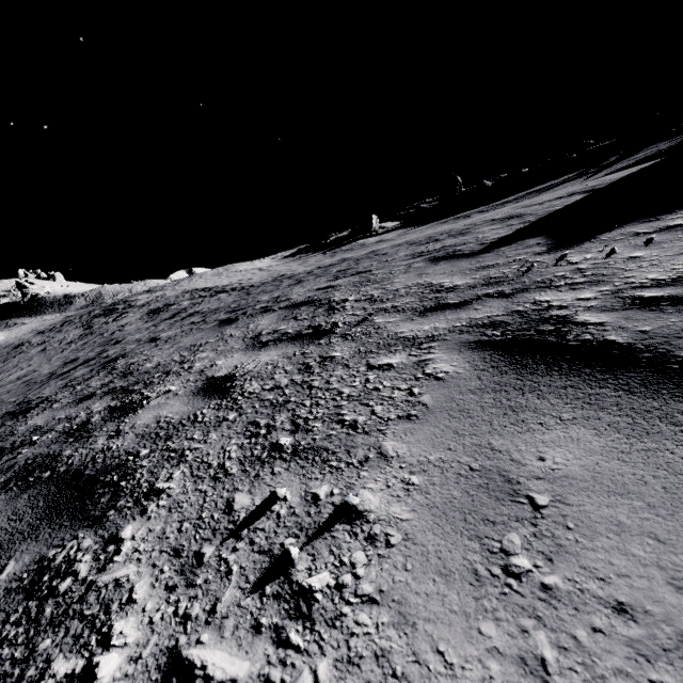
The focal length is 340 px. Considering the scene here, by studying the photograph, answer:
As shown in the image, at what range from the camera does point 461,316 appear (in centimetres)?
256

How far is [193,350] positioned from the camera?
4.59 metres

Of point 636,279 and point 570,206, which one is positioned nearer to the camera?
point 636,279

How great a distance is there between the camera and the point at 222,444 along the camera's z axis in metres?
1.77

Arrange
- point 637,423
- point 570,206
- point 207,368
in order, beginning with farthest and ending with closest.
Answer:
point 570,206 > point 207,368 > point 637,423

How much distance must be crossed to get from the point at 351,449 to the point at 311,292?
5.37m

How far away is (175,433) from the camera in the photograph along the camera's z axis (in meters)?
2.09

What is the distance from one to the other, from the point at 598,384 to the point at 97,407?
3.94 m

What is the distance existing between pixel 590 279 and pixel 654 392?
1.63 m

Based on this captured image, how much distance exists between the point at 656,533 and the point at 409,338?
69.5 inches

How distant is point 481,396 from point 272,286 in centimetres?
1189

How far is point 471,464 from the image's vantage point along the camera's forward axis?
1.10m

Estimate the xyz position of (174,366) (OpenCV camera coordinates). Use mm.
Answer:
(-1952, 293, 3992)

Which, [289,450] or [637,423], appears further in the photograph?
[289,450]

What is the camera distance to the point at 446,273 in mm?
4277

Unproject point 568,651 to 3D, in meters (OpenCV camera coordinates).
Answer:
(0.40, 0.55, 0.61)

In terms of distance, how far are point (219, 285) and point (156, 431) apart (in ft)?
77.9

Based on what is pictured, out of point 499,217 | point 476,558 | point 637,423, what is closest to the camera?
point 476,558

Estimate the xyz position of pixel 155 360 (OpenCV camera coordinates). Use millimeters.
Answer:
(-2671, 268, 4898)

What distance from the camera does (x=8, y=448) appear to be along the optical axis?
2.96 metres

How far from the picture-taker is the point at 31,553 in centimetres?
138

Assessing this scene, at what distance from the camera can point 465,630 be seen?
26.9 inches

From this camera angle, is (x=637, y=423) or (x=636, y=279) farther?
(x=636, y=279)
